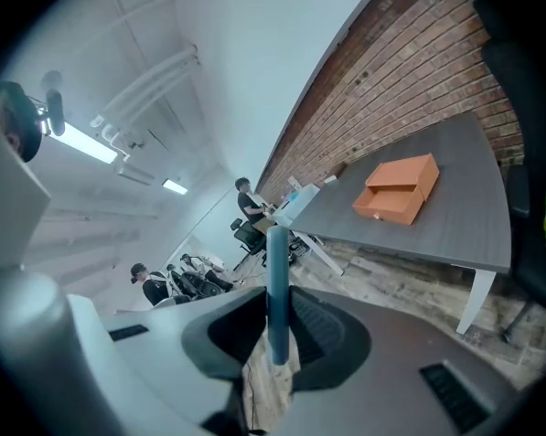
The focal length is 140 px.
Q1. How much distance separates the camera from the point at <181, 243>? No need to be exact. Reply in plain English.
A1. Seen from the camera, the point at <181, 243> lies at a depth of 4.4 metres.

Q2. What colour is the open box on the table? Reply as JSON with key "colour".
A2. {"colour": "orange"}

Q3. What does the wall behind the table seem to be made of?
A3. Brick

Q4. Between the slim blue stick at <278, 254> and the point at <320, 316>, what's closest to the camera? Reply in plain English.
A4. Comparing the slim blue stick at <278, 254> and the point at <320, 316>, the smaller distance from the camera belongs to the point at <320, 316>.

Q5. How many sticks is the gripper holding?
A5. Just one

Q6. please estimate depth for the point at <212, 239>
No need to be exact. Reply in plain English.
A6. The distance between the lens and the point at <212, 239> is 4.6 metres.

